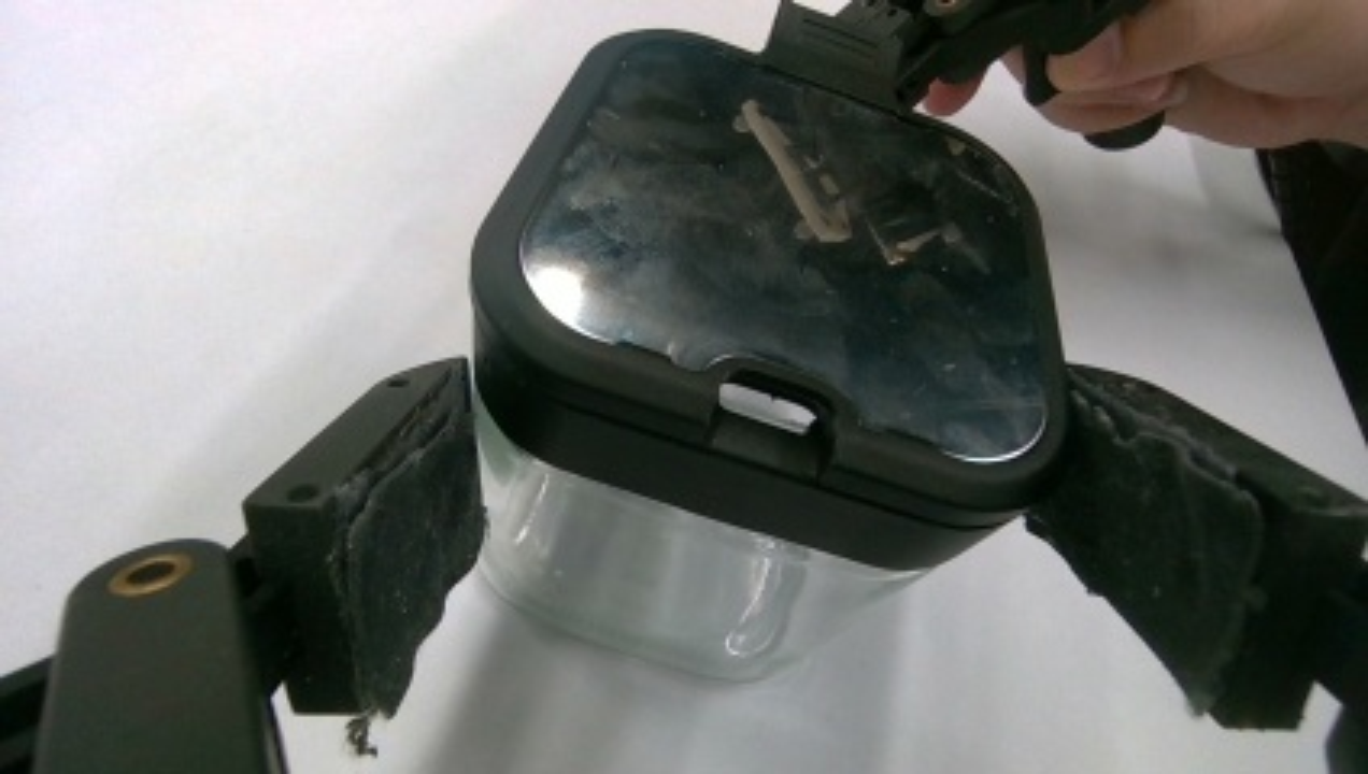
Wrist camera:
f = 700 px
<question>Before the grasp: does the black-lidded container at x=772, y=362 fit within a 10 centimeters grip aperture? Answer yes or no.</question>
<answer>yes</answer>
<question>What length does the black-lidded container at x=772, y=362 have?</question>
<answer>10.9 centimeters or so.</answer>
